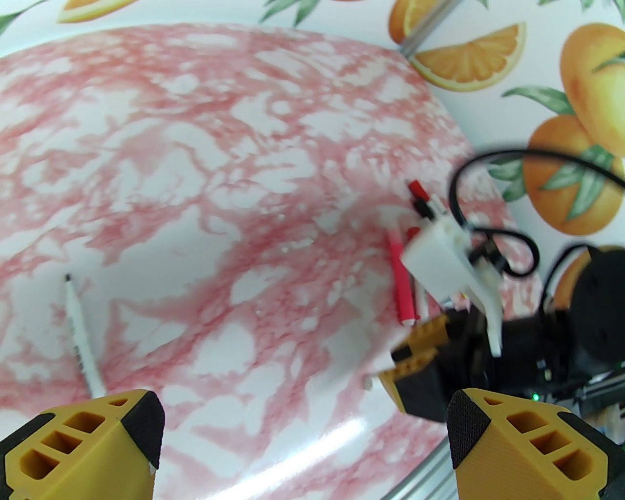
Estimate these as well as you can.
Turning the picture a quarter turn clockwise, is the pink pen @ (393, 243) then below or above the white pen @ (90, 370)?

below

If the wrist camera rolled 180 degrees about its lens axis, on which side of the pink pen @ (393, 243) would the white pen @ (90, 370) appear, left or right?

right

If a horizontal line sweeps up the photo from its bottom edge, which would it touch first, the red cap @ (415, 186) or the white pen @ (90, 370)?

the white pen

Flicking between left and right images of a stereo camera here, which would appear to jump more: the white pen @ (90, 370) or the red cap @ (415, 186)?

the white pen

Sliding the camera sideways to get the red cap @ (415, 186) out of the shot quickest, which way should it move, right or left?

left

